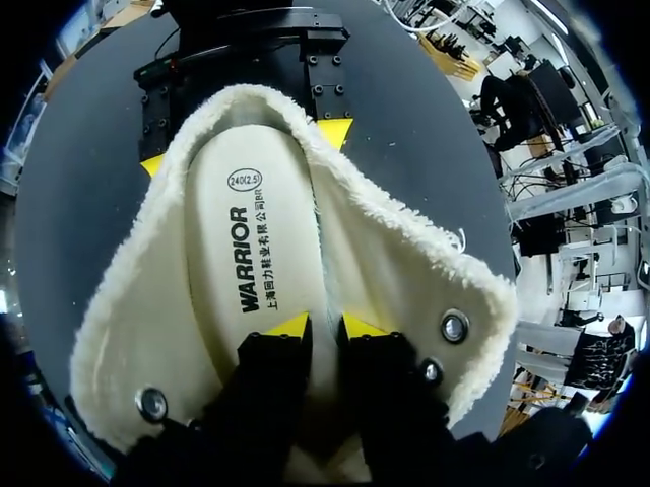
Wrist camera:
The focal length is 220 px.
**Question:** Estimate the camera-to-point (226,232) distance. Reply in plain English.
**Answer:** It's roughly 3.6 inches from the lens.

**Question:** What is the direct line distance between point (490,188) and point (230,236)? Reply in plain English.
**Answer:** Looks like 9.8 inches.

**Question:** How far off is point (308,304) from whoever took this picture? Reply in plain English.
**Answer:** I'd estimate 4.0 inches.

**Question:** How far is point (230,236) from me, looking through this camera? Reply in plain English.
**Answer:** Depth: 3.7 inches.

